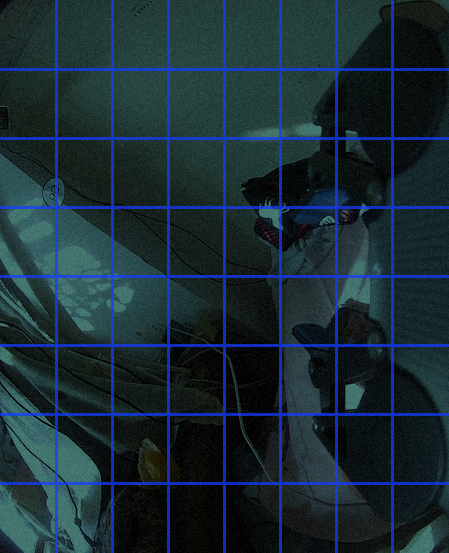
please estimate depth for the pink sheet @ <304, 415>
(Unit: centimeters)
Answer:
25.3 centimetres
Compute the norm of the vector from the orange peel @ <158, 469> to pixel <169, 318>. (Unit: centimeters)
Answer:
36.4 centimetres
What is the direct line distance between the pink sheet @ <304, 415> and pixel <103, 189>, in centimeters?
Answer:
66.1 centimetres
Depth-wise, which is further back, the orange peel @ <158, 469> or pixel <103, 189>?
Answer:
pixel <103, 189>
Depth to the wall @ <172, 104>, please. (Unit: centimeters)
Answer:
50.4 centimetres
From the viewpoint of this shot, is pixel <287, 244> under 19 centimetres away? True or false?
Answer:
false
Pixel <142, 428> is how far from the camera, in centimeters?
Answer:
33.1 centimetres
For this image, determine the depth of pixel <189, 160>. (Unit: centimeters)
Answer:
57.0 centimetres
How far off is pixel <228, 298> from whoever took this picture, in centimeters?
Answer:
63.3 centimetres
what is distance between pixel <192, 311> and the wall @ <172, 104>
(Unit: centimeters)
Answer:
49.7 centimetres
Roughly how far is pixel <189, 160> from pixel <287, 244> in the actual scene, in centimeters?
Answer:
32.4 centimetres
